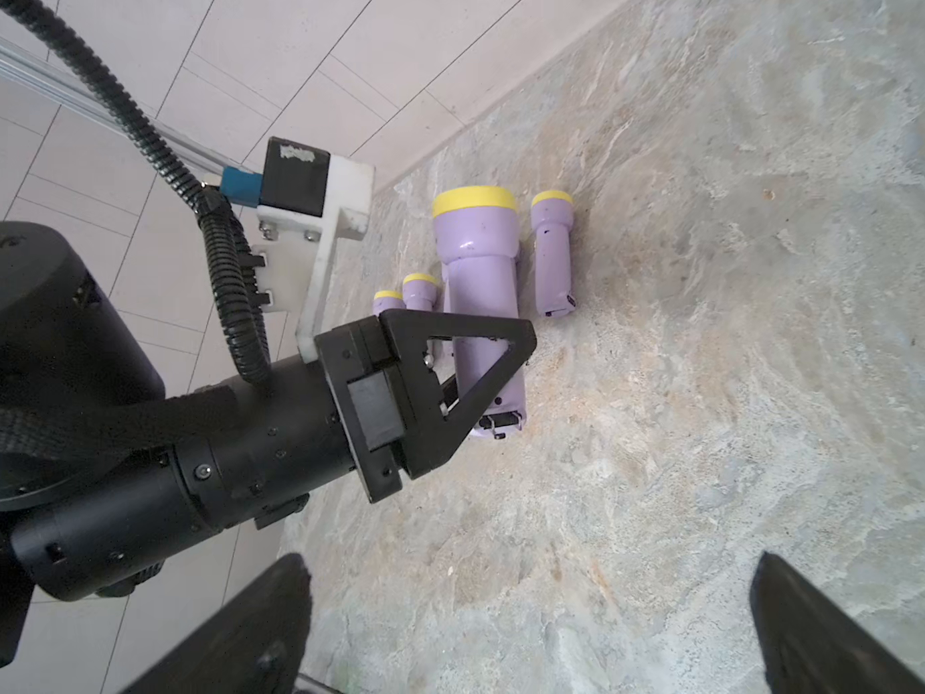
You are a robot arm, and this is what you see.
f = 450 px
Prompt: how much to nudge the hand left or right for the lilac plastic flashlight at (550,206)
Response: From here, 24 millimetres right.

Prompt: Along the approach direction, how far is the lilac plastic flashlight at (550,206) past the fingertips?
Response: 400 millimetres or so.

